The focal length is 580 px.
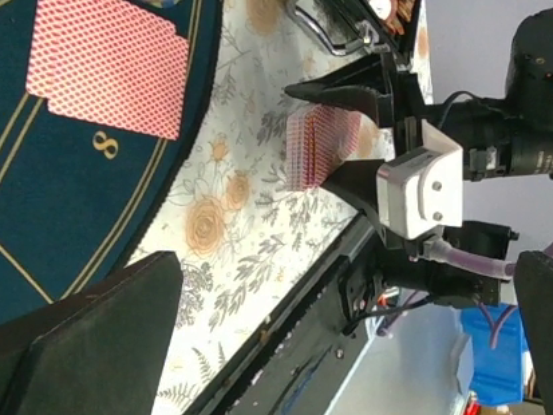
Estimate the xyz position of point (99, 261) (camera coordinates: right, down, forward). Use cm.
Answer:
(-9.4, 2.9, 32.9)

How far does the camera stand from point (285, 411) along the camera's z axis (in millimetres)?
518

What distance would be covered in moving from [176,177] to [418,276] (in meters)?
0.340

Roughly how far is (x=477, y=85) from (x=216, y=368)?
595 millimetres

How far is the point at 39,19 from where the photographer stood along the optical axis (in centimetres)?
28.4

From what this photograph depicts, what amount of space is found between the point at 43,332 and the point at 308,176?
1.129 feet

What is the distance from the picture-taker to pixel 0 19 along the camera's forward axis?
0.887 ft

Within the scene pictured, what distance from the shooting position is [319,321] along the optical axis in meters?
0.556

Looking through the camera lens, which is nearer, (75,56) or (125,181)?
(75,56)

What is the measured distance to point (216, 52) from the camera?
0.391m

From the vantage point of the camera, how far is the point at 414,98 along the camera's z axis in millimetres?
388

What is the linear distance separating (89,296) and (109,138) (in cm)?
22.6

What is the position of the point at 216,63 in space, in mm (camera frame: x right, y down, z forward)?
(-39, -97, 393)

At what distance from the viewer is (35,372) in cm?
8.7

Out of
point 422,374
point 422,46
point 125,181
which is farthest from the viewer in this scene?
point 422,374

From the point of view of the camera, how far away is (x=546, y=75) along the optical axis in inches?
12.23

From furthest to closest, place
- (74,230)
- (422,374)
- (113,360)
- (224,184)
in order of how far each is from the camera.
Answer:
(422,374)
(224,184)
(74,230)
(113,360)

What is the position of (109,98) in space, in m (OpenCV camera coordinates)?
(-0.088, -0.059, 0.322)

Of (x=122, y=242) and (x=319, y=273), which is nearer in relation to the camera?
(x=122, y=242)

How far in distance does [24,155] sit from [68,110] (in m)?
0.032

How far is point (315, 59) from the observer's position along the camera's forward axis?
509 mm

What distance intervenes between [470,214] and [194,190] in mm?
665

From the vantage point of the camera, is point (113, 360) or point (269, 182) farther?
point (269, 182)
